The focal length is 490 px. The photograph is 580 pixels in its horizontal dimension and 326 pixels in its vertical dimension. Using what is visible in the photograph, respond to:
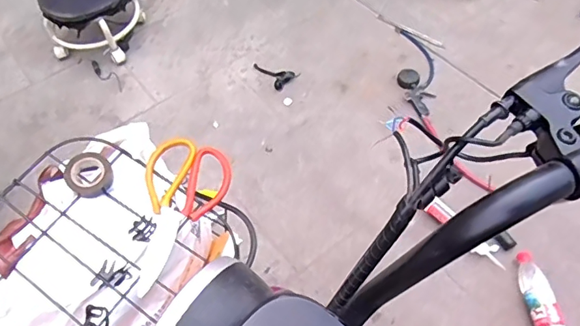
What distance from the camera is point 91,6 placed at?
1664 millimetres

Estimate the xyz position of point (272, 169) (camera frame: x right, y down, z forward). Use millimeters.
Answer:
(-53, 19, 1503)

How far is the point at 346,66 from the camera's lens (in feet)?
5.419

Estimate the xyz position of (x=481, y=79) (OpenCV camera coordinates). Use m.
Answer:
(0.629, -0.272, 1.596)

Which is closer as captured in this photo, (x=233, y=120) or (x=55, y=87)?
(x=233, y=120)

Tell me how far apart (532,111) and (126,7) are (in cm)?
177.4

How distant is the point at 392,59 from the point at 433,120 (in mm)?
269

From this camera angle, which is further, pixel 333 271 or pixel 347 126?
pixel 347 126

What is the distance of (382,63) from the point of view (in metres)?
1.637

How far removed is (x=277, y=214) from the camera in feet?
4.511

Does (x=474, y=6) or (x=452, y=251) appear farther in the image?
(x=474, y=6)

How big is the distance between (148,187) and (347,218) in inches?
30.05

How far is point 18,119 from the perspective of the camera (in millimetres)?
1690

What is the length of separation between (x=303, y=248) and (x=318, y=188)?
174 mm

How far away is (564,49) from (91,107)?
1.667m

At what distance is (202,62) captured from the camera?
1.746 metres

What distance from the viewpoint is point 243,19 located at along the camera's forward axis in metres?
1.853

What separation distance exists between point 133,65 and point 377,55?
86.8 cm

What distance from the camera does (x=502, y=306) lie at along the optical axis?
115.3 centimetres

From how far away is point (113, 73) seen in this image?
1.749 m

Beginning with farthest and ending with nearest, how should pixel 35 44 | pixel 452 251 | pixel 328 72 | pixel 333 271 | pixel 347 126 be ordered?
pixel 35 44 > pixel 328 72 > pixel 347 126 > pixel 333 271 > pixel 452 251

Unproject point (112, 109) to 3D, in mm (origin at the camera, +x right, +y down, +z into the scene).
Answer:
(-611, -183, 1674)

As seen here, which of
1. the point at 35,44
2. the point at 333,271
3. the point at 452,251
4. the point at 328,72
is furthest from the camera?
the point at 35,44
